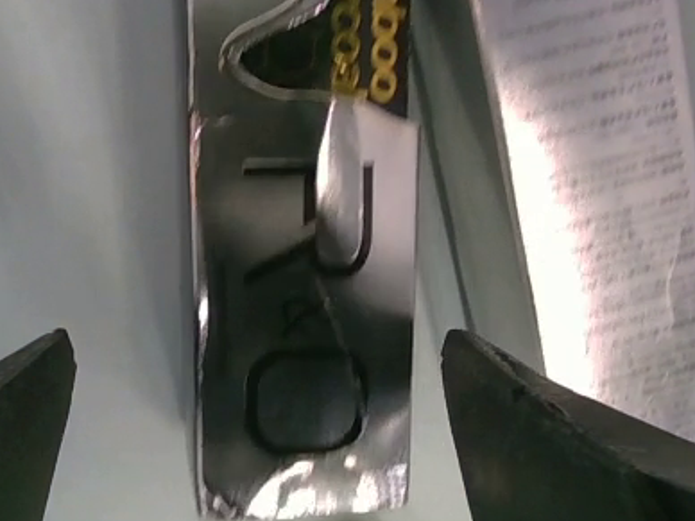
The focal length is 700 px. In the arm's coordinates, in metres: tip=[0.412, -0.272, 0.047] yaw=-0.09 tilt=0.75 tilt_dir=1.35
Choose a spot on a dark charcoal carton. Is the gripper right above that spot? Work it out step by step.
Dark charcoal carton: at (303, 280)
Going straight down, the gripper lands at: (255, 349)
Error right in the picture ≈ 0.009 m
Error up in the picture ≈ 0.017 m
Picture right, in the arm's axes = (cos(yaw), sin(yaw)) = (cos(-0.09), sin(-0.09)) = (0.996, -0.090)
Picture up, in the arm's axes = (-sin(yaw), cos(yaw)) = (0.090, 0.996)
Move = error right · picture right + error up · picture up = 0.009 · (0.996, -0.090) + 0.017 · (0.090, 0.996) = (0.010, 0.016) m
Goal = tip + move = (0.412, -0.272) + (0.010, 0.016) = (0.422, -0.256) m
Distance to move = √(0.010² + 0.016²) = 0.019 m
Lined up (within 0.02 m)? 0.019 < 0.02, so yes
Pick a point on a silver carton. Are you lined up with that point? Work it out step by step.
Silver carton: at (581, 153)
Going straight down, the gripper lands at: (255, 349)
Error right in the picture ≈ 0.068 m
Error up in the picture ≈ 0.041 m
Picture right, in the arm's axes = (cos(yaw), sin(yaw)) = (cos(-0.09), sin(-0.09)) = (0.996, -0.090)
Picture up, in the arm's axes = (-sin(yaw), cos(yaw)) = (0.090, 0.996)
Move = error right · picture right + error up · picture up = 0.068 · (0.996, -0.090) + 0.041 · (0.090, 0.996) = (0.071, 0.035) m
Goal = tip + move = (0.412, -0.272) + (0.071, 0.035) = (0.483, -0.237) m
Distance to move = √(0.071² + 0.035²) = 0.079 m
Lined up (within 0.02 m)? 0.079 ≥ 0.02, so no
